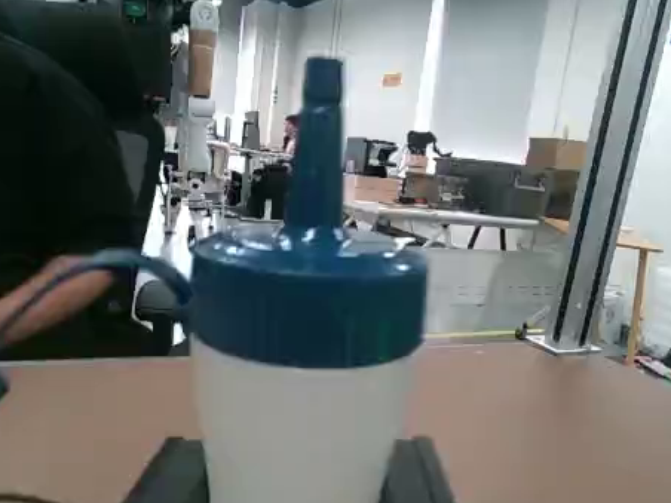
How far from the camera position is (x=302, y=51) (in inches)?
268.02

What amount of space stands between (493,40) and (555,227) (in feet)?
10.287

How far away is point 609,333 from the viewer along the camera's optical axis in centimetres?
324.5

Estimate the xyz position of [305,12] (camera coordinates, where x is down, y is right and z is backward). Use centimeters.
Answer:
(-276.3, -35.2, -676.9)

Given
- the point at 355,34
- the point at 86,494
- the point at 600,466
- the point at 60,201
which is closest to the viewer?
the point at 86,494

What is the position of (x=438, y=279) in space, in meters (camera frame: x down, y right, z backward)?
(0.125, 0.449, -2.502)

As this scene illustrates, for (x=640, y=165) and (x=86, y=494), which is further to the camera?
(x=640, y=165)

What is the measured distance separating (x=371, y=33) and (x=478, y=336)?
4.252 m

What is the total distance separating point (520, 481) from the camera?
1.108 feet

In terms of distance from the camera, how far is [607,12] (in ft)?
13.575

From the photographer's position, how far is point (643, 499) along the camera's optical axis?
1.093ft

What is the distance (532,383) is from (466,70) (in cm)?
521.8

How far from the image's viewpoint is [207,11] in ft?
6.179

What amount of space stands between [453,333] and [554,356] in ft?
7.722

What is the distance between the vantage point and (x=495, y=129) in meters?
5.002

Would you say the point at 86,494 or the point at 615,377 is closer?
the point at 86,494

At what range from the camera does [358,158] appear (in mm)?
2459

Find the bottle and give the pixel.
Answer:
(303, 423)
